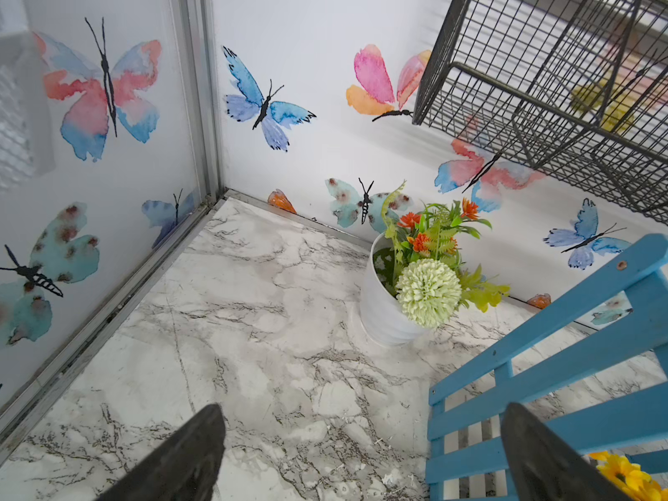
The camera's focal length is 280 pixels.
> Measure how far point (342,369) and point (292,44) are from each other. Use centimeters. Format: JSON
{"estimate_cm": 39.8}
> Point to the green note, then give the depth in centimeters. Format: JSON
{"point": null, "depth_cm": null}
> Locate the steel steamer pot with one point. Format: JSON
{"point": null}
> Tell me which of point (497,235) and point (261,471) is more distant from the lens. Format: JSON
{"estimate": "point (497,235)"}
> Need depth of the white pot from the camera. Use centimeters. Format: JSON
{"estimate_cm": 34.0}
